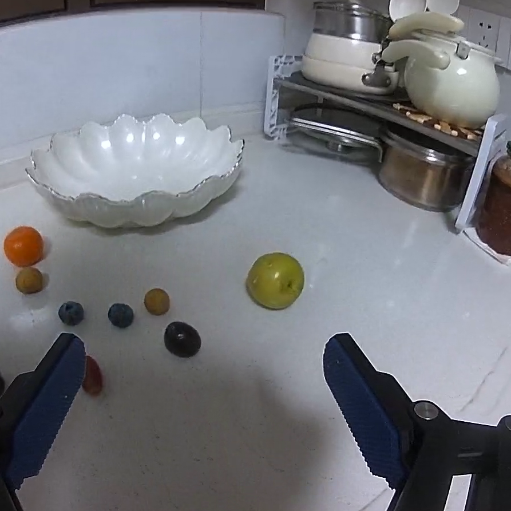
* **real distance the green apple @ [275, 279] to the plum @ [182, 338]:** 88 millimetres
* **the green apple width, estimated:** 49 millimetres
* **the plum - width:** 28 millimetres
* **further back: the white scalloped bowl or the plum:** the white scalloped bowl
